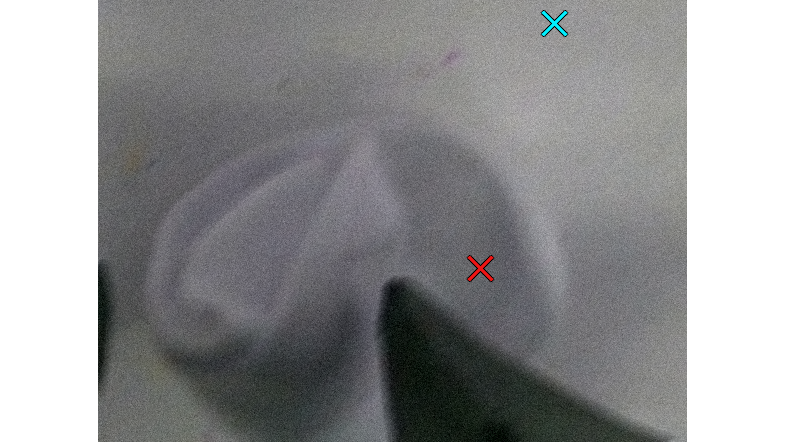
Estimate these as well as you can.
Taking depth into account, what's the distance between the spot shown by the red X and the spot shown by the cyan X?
Just about 6.2 cm.
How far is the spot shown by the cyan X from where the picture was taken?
Roughly 19.1 cm from the viewpoint.
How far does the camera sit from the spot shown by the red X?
It's roughly 20.2 cm from the lens.
